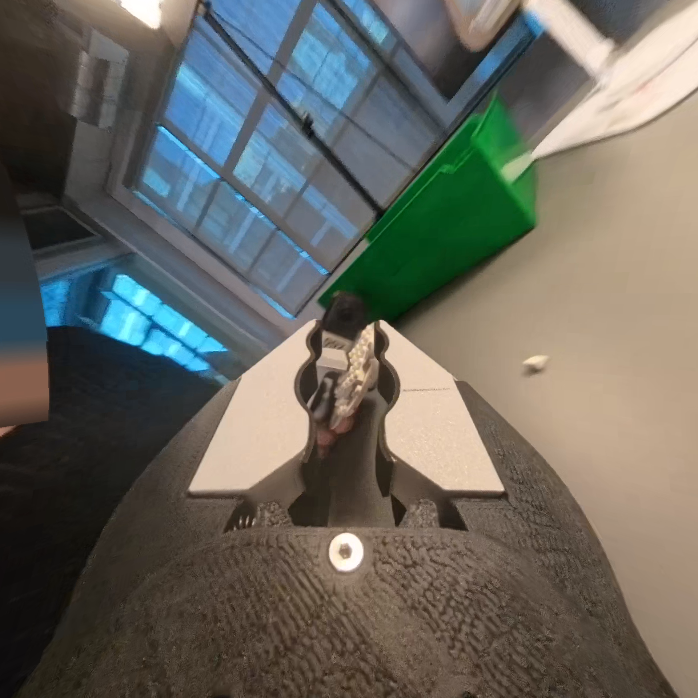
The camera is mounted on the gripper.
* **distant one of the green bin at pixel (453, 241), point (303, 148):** Point (303, 148)
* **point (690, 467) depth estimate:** 3.7 inches
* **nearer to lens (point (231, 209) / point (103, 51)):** Point (103, 51)
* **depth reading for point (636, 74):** 11.6 inches
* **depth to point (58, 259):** 92.2 inches
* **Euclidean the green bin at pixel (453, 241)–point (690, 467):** 10.4 inches
